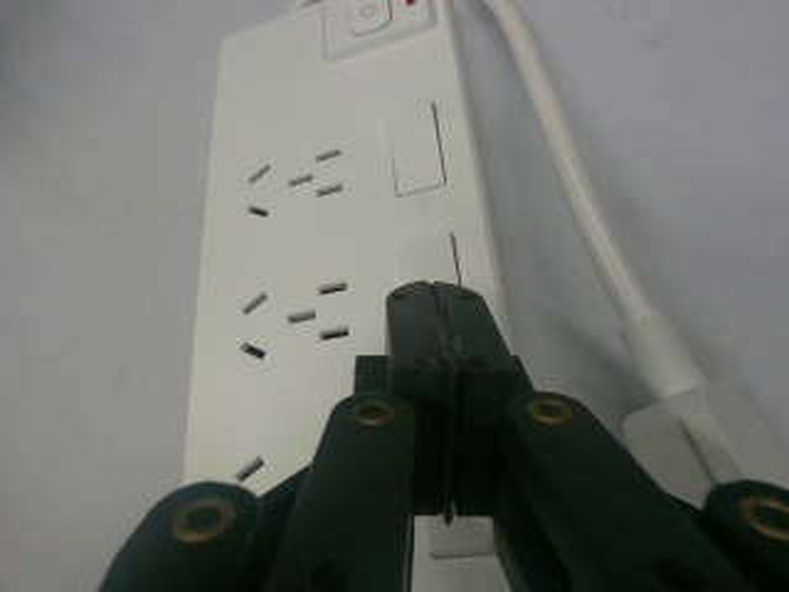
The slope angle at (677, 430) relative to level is 29°.
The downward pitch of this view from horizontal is 61°.
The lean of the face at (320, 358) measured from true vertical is 89°.
